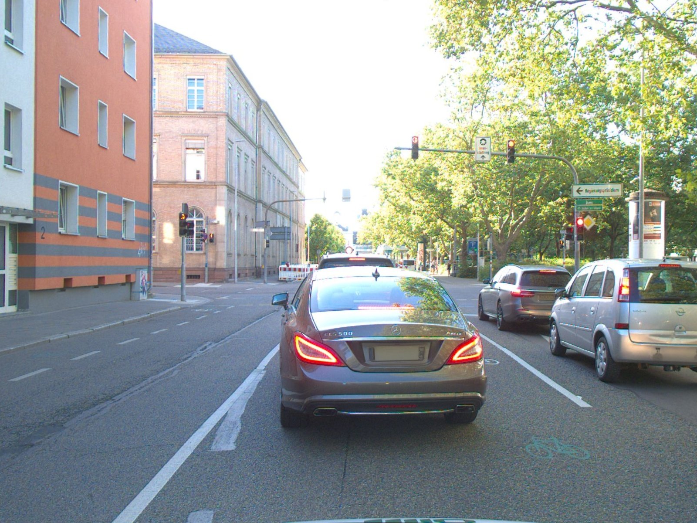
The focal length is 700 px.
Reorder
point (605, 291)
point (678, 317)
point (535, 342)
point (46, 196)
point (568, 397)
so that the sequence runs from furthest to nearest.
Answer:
1. point (46, 196)
2. point (535, 342)
3. point (605, 291)
4. point (678, 317)
5. point (568, 397)

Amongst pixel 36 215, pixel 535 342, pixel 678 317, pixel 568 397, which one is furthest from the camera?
pixel 36 215

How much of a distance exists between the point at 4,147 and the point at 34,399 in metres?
10.3

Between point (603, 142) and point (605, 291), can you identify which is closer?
point (605, 291)

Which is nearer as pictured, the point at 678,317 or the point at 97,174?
the point at 678,317

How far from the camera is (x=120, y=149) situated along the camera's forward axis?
24.2m

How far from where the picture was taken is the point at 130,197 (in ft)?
82.6

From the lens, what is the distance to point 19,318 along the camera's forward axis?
17.5m

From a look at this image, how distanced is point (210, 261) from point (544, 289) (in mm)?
32187

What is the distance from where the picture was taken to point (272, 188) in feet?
211

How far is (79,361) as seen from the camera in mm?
11199

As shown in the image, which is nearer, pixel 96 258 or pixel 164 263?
pixel 96 258

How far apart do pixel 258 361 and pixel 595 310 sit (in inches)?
198

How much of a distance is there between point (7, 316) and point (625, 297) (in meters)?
14.3

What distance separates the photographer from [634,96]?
21.2m

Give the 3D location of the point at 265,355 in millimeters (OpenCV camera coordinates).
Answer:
(-1335, 1456, 11508)

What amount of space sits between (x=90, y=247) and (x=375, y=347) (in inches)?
704

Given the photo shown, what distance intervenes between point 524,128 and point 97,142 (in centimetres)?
2980

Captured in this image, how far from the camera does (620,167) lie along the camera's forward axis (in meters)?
52.8

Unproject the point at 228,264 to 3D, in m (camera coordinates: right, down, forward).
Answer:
(-7.70, 0.16, 45.88)

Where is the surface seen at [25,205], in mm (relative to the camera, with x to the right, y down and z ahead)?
(-7957, -1322, 17736)

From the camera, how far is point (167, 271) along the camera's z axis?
44560 millimetres

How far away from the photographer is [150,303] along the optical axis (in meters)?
24.9
